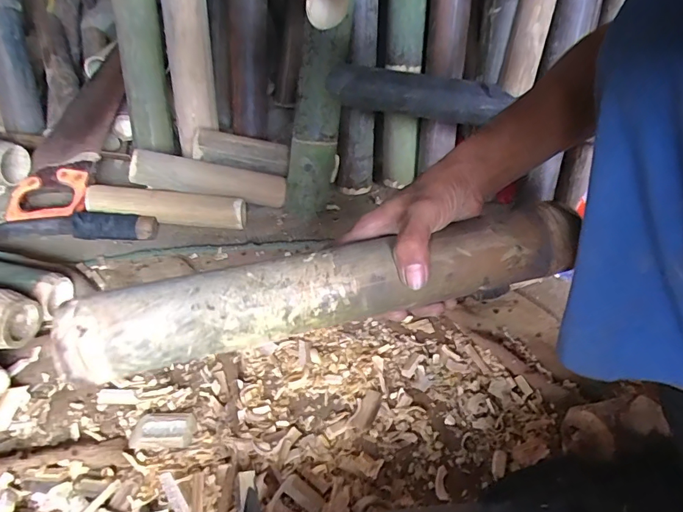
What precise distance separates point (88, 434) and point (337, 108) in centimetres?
55.8

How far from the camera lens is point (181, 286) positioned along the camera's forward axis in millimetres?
319

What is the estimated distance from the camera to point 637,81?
209 millimetres

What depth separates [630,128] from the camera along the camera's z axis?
0.735 feet

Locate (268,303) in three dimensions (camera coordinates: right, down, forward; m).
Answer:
(-0.054, 0.035, 0.320)

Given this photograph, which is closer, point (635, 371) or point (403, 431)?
point (635, 371)

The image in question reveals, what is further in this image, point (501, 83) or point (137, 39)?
point (137, 39)

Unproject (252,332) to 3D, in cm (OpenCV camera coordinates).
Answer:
(-6.6, 5.7, 32.4)

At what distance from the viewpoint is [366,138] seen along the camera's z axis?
2.623 ft

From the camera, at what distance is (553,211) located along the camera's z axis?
36.4 cm

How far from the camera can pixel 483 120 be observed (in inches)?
25.46

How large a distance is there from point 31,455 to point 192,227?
0.388 metres

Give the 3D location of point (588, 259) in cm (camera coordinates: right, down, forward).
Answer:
(15.0, 0.2, 26.6)

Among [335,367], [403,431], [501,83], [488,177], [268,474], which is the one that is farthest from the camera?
[501,83]

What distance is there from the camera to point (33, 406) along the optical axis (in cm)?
50.0

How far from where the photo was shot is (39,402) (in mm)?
504

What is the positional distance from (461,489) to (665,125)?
1.338 ft

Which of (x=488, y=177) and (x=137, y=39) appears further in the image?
(x=137, y=39)

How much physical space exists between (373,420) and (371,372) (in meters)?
0.065

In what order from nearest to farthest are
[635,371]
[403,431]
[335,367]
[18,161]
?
[635,371]
[403,431]
[335,367]
[18,161]

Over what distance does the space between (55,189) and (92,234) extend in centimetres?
12.0

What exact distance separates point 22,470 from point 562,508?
0.518m

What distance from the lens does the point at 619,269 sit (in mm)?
267
